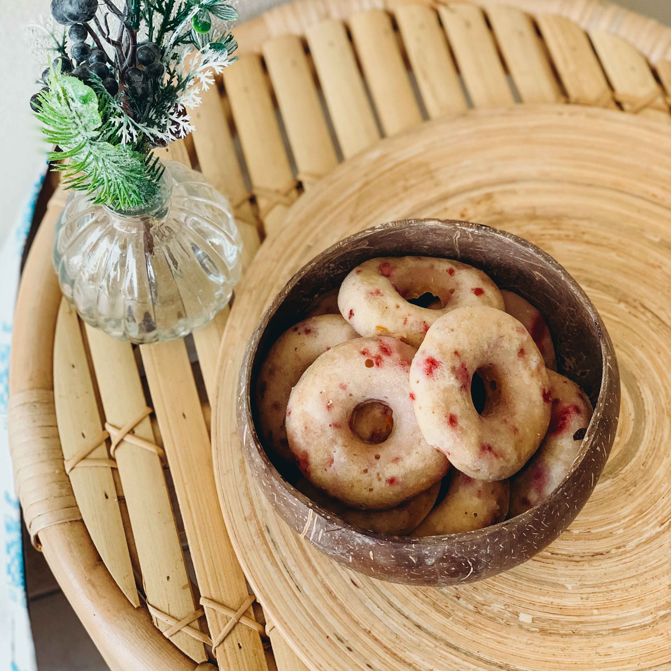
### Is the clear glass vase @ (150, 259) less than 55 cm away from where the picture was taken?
yes

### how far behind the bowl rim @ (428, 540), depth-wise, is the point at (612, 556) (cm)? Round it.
6 cm

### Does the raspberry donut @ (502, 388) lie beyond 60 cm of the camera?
no

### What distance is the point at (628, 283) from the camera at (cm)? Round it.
46 cm

